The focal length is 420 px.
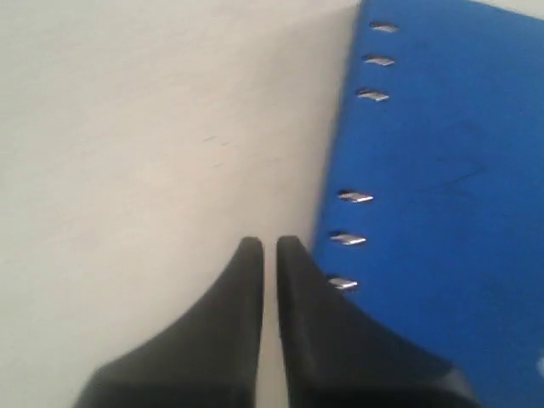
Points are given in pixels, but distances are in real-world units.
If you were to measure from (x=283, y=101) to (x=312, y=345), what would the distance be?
0.164m

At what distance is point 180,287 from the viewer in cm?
18.9

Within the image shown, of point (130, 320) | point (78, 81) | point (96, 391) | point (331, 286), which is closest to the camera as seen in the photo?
point (96, 391)

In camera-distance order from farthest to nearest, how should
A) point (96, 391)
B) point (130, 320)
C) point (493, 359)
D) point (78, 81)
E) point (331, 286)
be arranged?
point (78, 81), point (130, 320), point (493, 359), point (331, 286), point (96, 391)

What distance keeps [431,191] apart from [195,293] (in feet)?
0.361

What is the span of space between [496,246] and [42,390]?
0.633ft

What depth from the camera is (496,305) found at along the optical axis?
6.13 inches

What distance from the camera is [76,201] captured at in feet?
0.665

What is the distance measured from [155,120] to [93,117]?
0.106ft

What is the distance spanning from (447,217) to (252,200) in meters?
0.087

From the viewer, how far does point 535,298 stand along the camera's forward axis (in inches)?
6.23

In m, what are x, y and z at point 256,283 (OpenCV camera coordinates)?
(-0.004, 0.026, 0.109)

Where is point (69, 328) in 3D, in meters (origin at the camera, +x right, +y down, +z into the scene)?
(-0.087, 0.062, 0.184)

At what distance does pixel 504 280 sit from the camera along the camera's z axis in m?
0.159

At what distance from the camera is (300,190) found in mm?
204

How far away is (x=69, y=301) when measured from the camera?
0.615 feet

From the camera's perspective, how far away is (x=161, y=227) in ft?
0.650

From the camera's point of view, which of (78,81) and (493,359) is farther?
(78,81)

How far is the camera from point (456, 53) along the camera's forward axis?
19.4 centimetres

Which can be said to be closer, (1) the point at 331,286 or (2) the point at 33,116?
(1) the point at 331,286

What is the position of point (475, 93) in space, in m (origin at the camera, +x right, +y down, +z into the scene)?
(0.091, -0.041, 0.187)

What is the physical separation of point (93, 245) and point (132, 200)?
0.027 meters

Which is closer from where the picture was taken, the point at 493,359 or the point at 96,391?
the point at 96,391
